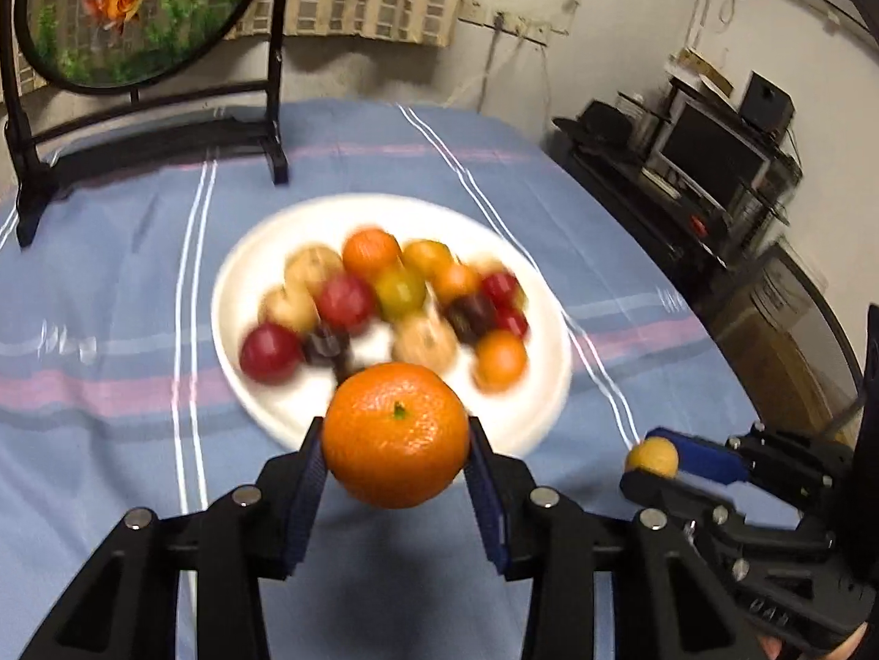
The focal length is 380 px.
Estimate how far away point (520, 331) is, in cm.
25.9
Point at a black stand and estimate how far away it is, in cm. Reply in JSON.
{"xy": [263, 129], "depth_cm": 39.0}
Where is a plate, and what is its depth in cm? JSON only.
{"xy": [518, 417], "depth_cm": 22.8}
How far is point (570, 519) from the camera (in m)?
0.069
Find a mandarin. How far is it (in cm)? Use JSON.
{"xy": [395, 428], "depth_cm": 9.8}
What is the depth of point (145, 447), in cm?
18.9
